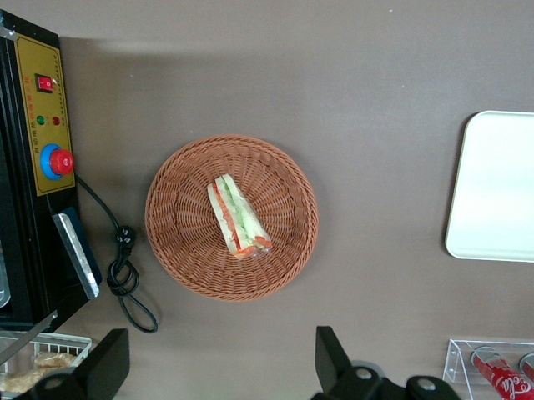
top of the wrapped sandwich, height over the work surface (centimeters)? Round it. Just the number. 13
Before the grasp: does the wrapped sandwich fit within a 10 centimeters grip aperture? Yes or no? Yes
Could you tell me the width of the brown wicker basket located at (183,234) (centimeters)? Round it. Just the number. 29
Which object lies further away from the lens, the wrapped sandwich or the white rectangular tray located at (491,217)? white rectangular tray
